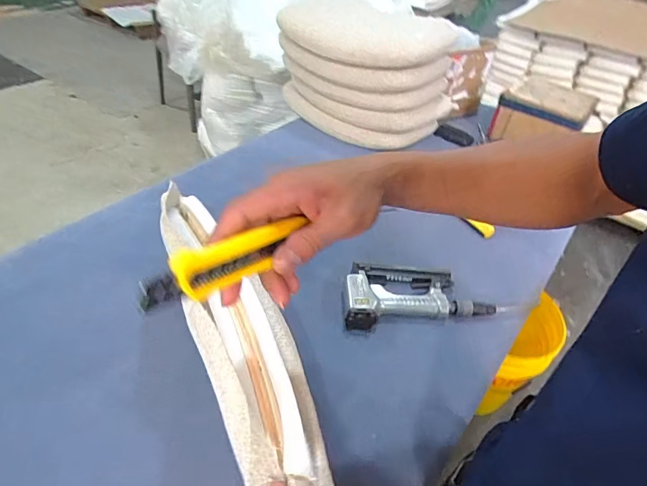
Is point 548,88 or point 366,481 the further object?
point 548,88

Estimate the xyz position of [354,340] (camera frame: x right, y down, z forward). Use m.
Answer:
(0.049, 0.151, 0.646)

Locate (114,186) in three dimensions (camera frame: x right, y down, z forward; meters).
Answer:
(-1.053, -0.285, 2.116)

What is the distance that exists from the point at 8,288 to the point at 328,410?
0.529 m

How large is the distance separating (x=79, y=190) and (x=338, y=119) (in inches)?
61.00

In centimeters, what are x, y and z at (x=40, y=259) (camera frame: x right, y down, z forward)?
(-46.6, 2.8, 69.2)

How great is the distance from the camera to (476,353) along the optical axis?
67.3cm

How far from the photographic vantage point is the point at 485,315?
703mm

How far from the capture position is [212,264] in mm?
253

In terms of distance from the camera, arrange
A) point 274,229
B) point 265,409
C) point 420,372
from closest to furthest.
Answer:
point 274,229 < point 265,409 < point 420,372

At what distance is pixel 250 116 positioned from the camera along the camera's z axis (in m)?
1.958

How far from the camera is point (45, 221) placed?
2.015 m

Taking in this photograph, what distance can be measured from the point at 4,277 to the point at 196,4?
1499mm

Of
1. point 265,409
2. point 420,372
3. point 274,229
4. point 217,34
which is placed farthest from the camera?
point 217,34

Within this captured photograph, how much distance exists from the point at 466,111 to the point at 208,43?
1.054 metres

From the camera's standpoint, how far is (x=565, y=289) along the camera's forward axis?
182.5cm

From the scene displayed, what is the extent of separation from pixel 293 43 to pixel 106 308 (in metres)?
0.767

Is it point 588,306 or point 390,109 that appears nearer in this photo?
point 390,109

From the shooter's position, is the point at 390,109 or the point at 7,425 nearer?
the point at 7,425

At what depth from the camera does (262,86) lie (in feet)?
5.950

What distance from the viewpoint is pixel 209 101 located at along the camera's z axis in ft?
6.268

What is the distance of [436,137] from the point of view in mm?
1134

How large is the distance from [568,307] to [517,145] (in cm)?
175.4
